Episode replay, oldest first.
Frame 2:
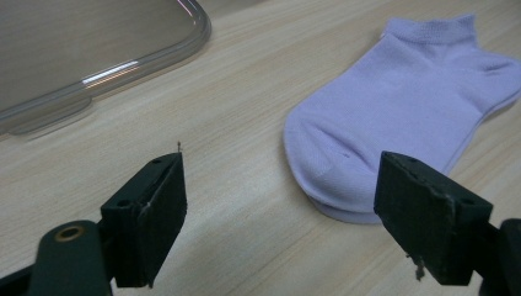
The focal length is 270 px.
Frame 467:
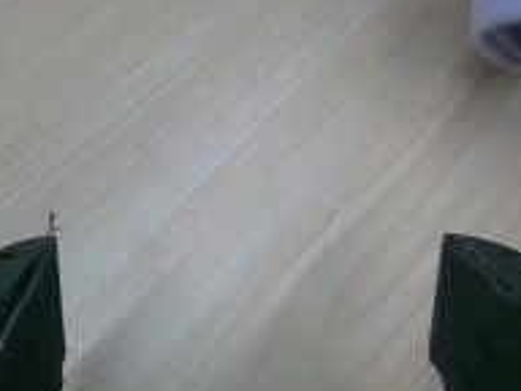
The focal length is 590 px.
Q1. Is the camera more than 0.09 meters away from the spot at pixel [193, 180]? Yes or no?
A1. yes

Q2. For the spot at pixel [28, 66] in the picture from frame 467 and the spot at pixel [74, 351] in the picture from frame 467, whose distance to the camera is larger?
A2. the spot at pixel [28, 66] in the picture from frame 467

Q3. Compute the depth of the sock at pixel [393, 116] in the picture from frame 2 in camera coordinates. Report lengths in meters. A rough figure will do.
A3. 0.17 meters

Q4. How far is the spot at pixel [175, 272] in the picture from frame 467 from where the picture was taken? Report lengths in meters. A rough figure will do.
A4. 0.13 meters

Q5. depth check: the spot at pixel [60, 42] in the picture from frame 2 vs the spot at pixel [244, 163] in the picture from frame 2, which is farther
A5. the spot at pixel [60, 42] in the picture from frame 2

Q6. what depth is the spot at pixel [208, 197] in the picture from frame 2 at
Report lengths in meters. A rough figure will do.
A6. 0.13 meters

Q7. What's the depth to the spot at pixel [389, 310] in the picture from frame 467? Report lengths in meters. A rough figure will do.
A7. 0.13 meters

